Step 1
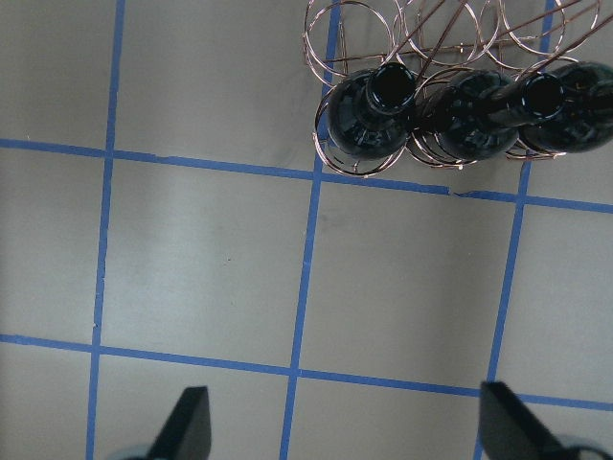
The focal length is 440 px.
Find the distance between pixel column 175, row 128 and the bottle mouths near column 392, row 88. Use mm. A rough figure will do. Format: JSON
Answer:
{"estimate_mm": 328}
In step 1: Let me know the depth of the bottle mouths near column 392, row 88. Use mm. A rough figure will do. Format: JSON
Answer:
{"estimate_mm": 257}
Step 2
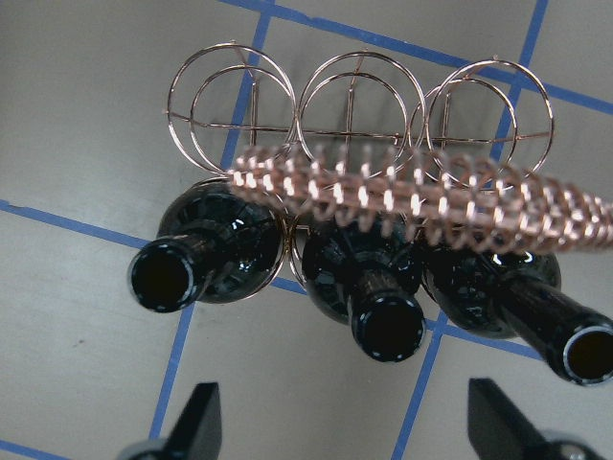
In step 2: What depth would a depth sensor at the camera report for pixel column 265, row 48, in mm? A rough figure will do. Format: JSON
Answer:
{"estimate_mm": 400}
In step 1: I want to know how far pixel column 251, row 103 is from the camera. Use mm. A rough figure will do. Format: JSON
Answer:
{"estimate_mm": 507}
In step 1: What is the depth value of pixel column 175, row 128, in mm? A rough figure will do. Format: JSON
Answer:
{"estimate_mm": 512}
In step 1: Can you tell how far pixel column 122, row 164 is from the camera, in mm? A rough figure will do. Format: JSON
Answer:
{"estimate_mm": 518}
